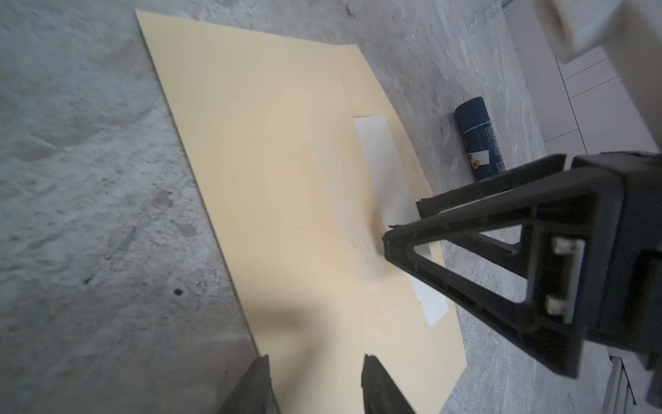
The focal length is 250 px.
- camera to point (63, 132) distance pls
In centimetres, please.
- Roughly 7.6 cm.
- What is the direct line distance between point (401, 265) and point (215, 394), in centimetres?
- Just about 9.8 cm.
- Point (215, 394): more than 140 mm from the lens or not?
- No.
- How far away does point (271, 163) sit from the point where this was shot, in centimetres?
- Estimated at 11.9 cm.
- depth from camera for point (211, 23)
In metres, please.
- I'd say 0.120 m.
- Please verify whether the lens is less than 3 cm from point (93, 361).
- No.
